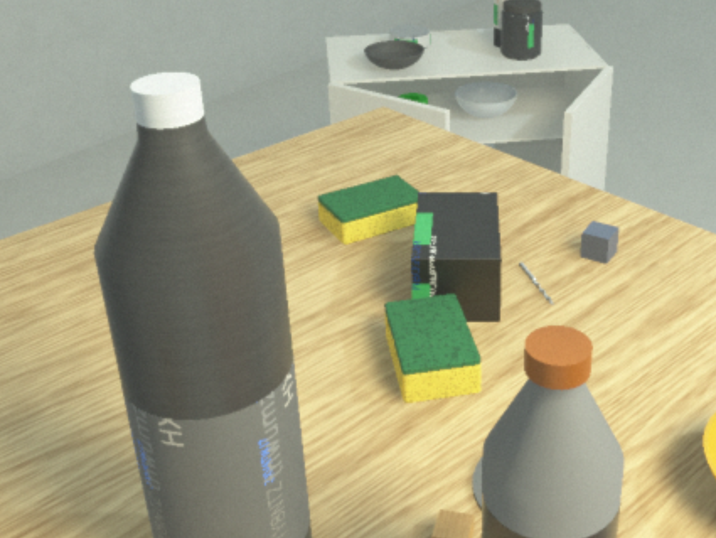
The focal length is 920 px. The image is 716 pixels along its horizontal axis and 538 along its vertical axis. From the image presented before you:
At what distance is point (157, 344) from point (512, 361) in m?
0.37

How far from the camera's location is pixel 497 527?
0.44m

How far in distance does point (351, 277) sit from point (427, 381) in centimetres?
19.4

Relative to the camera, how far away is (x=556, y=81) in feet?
6.73

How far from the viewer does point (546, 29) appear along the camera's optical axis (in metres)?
1.96

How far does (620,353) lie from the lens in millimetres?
737

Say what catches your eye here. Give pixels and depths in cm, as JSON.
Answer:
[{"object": "block", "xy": [452, 533], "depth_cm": 57.5}, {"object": "sponge", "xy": [432, 348], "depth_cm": 70.5}, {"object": "bottle", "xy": [550, 527], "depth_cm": 41.6}]

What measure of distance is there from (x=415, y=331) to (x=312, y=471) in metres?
0.14

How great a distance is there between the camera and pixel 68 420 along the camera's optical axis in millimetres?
715

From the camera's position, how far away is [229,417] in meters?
0.47

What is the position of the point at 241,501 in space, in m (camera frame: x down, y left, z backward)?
(0.119, 0.059, -0.495)

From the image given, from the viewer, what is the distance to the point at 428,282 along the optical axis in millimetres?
772

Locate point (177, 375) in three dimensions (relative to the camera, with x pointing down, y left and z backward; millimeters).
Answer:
(49, 84, -450)

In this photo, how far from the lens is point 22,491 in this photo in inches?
25.82
